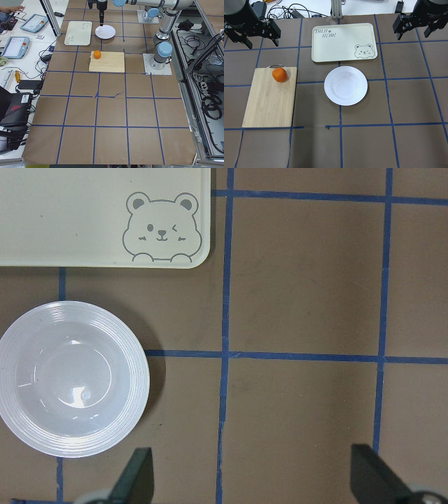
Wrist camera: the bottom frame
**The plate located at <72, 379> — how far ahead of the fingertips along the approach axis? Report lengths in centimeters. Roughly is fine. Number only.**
32

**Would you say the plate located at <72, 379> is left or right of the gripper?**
left

